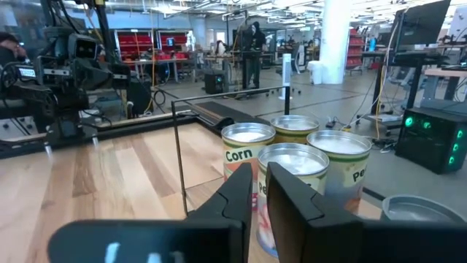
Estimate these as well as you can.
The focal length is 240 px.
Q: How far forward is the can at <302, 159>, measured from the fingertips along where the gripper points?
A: About 10.8 centimeters.
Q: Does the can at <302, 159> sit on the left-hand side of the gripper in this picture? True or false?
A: False.
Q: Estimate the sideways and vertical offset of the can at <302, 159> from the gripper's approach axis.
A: 5.2 centimeters right / 4.7 centimeters down.
